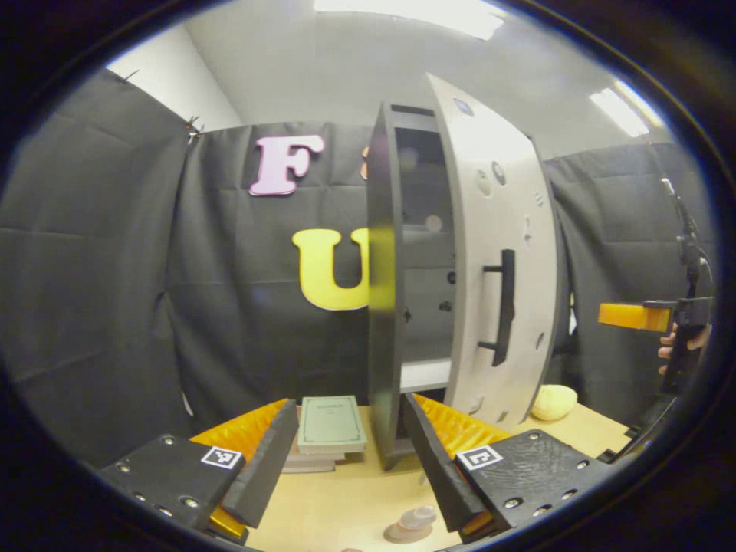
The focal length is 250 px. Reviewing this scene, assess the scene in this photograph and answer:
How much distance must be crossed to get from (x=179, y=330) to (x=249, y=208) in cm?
59.7

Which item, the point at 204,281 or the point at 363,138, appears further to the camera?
the point at 363,138

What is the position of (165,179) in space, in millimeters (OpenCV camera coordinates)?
(-820, -464, 668)

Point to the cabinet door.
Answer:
(497, 253)

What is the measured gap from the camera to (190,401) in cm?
66.1

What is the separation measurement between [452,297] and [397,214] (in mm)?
441

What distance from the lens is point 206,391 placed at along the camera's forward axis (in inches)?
27.37

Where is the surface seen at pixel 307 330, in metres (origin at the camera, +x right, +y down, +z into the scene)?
(-0.213, 0.220, 0.823)

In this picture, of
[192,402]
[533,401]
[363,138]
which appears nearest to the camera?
[533,401]

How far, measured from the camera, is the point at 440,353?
0.61 meters

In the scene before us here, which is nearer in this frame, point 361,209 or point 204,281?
point 204,281

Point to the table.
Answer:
(336, 514)

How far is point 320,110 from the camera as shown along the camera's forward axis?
200.0 centimetres

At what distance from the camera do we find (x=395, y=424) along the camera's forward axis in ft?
1.39

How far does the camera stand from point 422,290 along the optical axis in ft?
2.38

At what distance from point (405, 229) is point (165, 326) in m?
0.91

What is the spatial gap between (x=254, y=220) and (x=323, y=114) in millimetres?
2040

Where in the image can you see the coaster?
(409, 527)

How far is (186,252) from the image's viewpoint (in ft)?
2.41

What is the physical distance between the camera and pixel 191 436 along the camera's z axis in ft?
1.82
